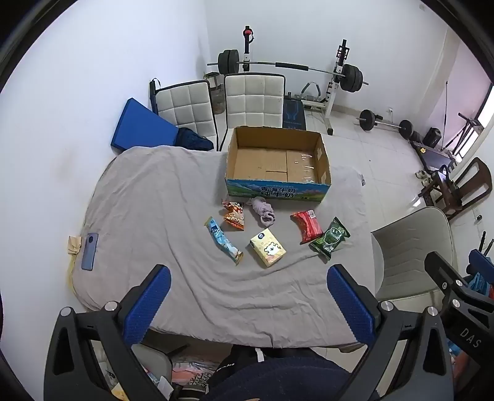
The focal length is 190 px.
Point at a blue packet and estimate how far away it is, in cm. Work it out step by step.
Pixel: (224, 240)
Endpoints: (206, 221), (239, 260)
Apparent size = sqrt((239 - 206)**2 + (260 - 221)**2) = 51 px
True size ~ 16.2 cm
Distance = focal length * true size / apparent size = 190 * 16.2 / 51 = 60.4 cm
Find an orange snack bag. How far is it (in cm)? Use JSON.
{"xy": [234, 214], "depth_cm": 59.0}
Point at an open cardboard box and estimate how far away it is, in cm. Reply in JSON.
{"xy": [278, 185], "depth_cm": 55.1}
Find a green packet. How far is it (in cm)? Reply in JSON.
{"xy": [329, 241], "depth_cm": 55.0}
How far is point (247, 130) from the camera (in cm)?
63.0
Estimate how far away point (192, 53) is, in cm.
131.5
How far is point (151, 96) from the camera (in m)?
0.934
